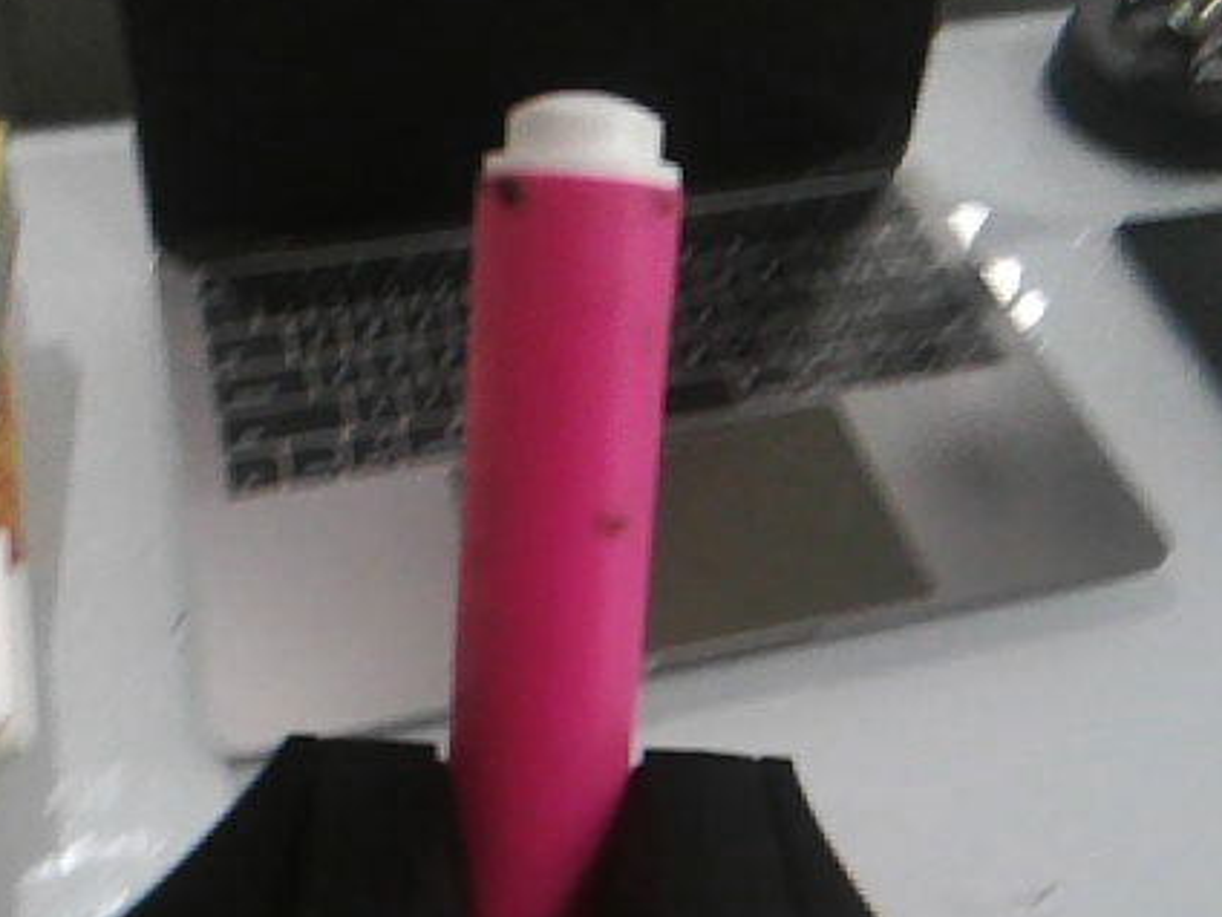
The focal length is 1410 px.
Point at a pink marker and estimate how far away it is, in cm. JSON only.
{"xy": [577, 214], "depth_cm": 9.4}
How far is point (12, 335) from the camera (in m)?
0.49
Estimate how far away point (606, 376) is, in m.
0.10
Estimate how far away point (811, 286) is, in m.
0.52
